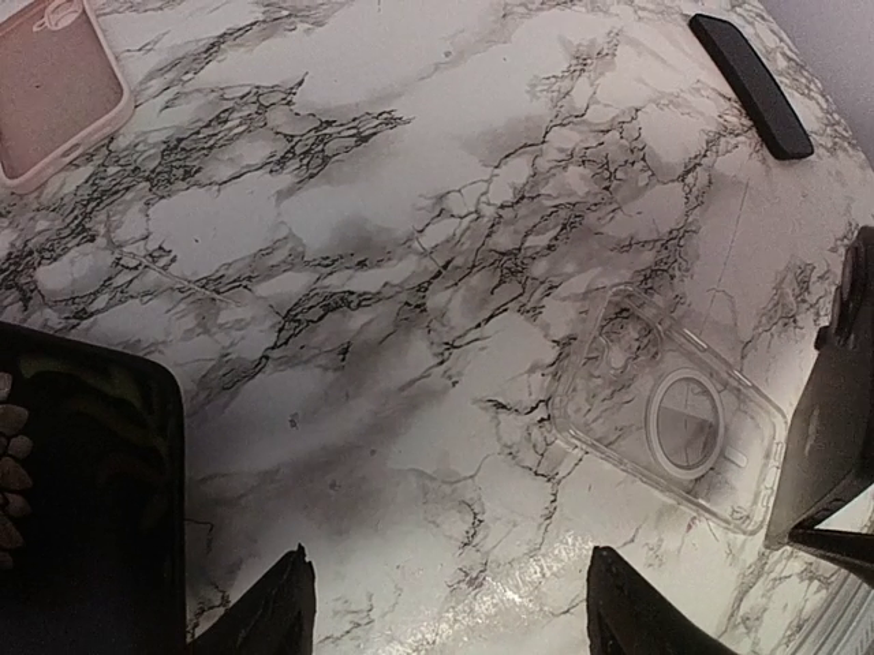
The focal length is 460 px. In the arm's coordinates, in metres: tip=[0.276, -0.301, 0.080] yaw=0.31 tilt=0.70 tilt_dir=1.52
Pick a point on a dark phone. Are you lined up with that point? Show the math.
Dark phone: at (742, 67)
Where the gripper would land, going straight down: (395, 522)
Gap right in the picture ~ 0.286 m
Gap up in the picture ~ 0.317 m
Picture right, in the arm's axes = (cos(yaw), sin(yaw)) = (cos(0.31), sin(0.31)) = (0.952, 0.305)
Picture up, in the arm's axes = (-sin(yaw), cos(yaw)) = (-0.305, 0.952)
Move = gap right * picture right + gap up * picture up = 0.286 * (0.952, 0.305) + 0.317 * (-0.305, 0.952) = (0.176, 0.389) m
New position = tip + move = (0.276, -0.301) + (0.176, 0.389) = (0.452, 0.088) m
Length of the move = sqrt(0.176**2 + 0.389**2) = 0.427 m
Lined up (within 0.02 m)? 0.427 >= 0.02, so no
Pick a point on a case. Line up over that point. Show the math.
Case: at (647, 399)
Where the gripper would land, going straight down: (395, 522)
Gap right in the picture ~ 0.119 m
Gap up in the picture ~ 0.046 m
Picture right, in the arm's axes = (cos(yaw), sin(yaw)) = (cos(0.31), sin(0.31)) = (0.952, 0.305)
Picture up, in the arm's axes = (-sin(yaw), cos(yaw)) = (-0.305, 0.952)
Move = gap right * picture right + gap up * picture up = 0.119 * (0.952, 0.305) + 0.046 * (-0.305, 0.952) = (0.099, 0.080) m
New position = tip + move = (0.276, -0.301) + (0.099, 0.080) = (0.375, -0.221) m
Length of the move = sqrt(0.099**2 + 0.080**2) = 0.127 m
Already lined up (within 0.02 m)? 0.127 >= 0.02, so no
